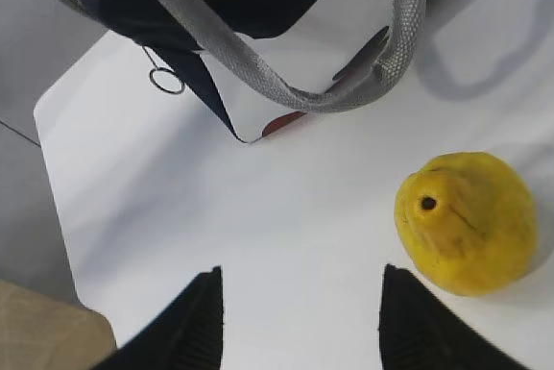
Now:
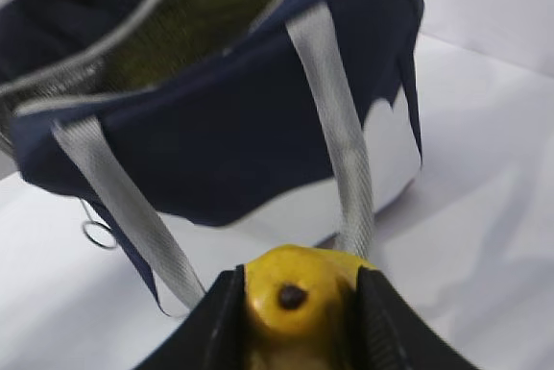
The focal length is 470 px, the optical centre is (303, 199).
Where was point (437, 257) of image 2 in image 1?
[487, 34]
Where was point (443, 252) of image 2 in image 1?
[492, 28]
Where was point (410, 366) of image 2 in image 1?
on the gripper
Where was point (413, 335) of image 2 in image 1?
on the gripper
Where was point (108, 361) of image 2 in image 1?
[203, 189]
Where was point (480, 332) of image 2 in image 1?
[535, 89]
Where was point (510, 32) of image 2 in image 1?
out of view
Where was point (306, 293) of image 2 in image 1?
moved
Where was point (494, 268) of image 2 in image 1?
[546, 30]
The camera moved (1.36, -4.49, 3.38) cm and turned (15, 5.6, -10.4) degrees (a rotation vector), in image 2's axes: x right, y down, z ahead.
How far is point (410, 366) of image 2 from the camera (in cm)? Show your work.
In image 1: it moves with the camera, so can't triangulate
Depth: about 7.5 cm
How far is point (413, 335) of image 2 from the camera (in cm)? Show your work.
In image 1: it moves with the camera, so can't triangulate
Depth: about 8.5 cm
